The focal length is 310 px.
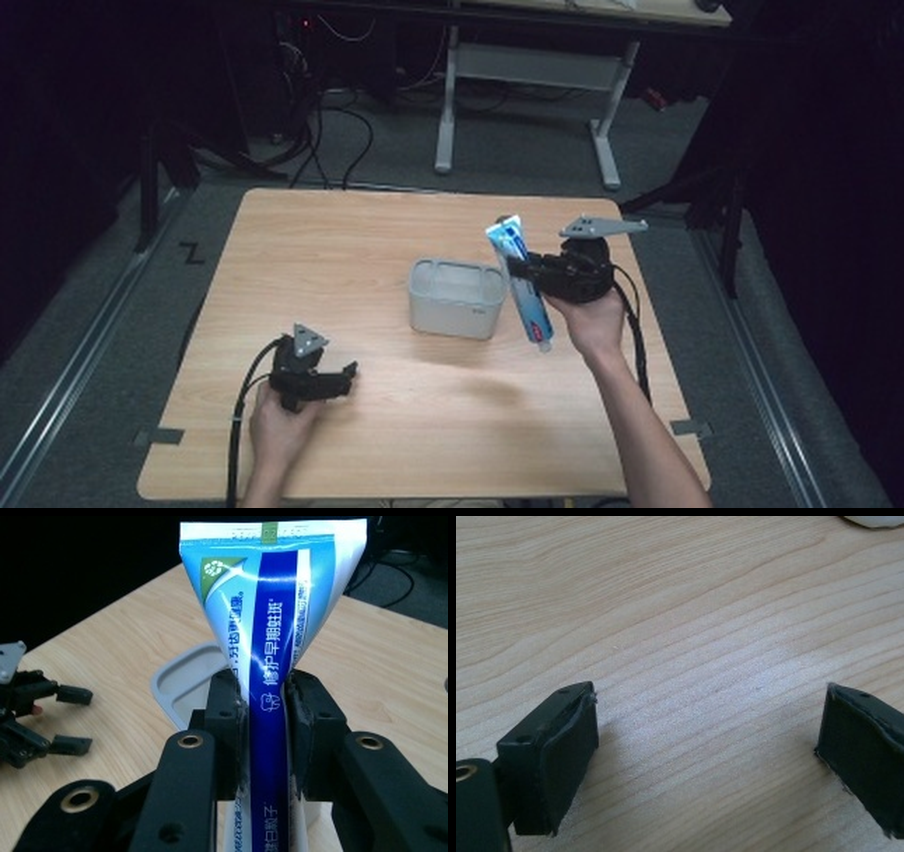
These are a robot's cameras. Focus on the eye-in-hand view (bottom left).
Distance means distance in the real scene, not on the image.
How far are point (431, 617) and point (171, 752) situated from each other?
1.549 meters

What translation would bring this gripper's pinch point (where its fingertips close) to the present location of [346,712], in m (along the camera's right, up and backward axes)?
(0.119, -0.025, -0.212)

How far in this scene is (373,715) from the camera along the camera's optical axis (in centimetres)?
31.7

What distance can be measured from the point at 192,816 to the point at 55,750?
326 mm

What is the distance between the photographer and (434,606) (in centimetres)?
132.2

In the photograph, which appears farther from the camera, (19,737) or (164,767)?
(19,737)

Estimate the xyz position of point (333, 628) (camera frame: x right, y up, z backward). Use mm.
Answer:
(153, 77, -417)

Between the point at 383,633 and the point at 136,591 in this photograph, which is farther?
the point at 136,591

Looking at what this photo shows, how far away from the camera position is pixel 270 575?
3.37 inches

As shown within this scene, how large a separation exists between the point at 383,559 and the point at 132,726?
1.766 metres

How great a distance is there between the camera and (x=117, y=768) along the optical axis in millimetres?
335

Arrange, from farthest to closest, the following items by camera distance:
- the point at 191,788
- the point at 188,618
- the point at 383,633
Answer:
the point at 188,618 > the point at 383,633 > the point at 191,788

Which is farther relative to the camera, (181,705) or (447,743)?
(447,743)

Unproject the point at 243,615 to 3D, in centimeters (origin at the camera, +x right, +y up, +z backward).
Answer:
(0.6, 2.0, -8.8)

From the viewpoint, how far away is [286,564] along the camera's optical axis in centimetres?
8.5

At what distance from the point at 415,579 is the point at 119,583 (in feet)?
4.615

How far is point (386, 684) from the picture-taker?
33.9 centimetres

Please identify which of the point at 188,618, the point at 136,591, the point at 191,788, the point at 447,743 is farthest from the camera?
the point at 136,591

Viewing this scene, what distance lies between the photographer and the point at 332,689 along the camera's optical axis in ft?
1.140

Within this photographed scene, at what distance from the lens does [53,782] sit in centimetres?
33.7

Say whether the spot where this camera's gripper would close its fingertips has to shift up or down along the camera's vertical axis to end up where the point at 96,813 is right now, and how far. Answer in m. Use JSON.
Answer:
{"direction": "down", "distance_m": 0.017}

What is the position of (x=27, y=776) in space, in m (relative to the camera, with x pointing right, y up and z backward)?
(-0.220, -0.104, -0.348)

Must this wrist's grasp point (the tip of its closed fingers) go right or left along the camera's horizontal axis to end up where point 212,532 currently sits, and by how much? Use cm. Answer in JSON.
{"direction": "left", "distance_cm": 1.7}

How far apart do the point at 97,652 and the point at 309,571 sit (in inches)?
17.78

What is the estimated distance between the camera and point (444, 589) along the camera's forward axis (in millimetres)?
1386

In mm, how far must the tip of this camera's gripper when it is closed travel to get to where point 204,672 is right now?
145

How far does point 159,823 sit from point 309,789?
44mm
